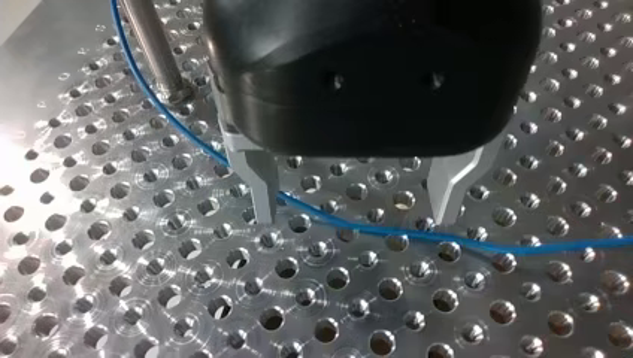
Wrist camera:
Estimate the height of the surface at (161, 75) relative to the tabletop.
It's 1.6 cm up.
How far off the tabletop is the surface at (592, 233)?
It's 0.0 cm up.
